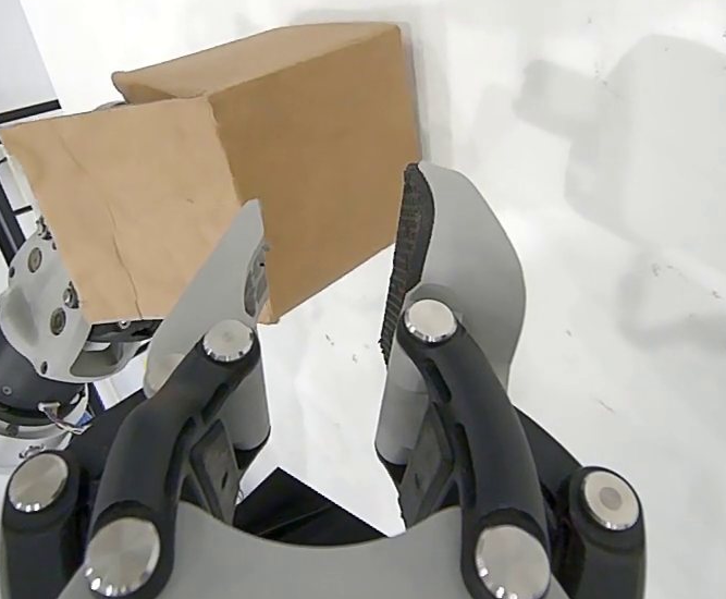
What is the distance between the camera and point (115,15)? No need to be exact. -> 0.34 m.
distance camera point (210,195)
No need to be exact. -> 0.14 m.
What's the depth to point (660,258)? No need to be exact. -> 0.16 m.
